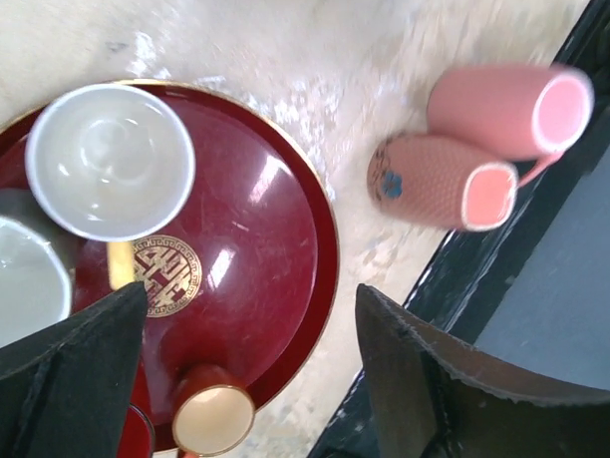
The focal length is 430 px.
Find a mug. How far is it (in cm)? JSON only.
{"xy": [514, 109], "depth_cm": 31.4}
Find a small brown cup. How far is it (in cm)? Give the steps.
Position in the image: (215, 407)
Endpoints: (176, 407), (254, 414)
Span in the image = √((254 − 176)² + (414 − 407)²) = 78 px
Physical span ≈ 6.3 cm
Distance from the camera = focal length × physical span / span in the image = 430 × 6.3 / 78 = 34.7 cm
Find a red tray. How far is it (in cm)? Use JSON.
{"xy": [236, 267], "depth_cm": 36.6}
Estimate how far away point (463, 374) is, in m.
0.07
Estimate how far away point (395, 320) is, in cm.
10.6
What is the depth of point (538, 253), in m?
0.47
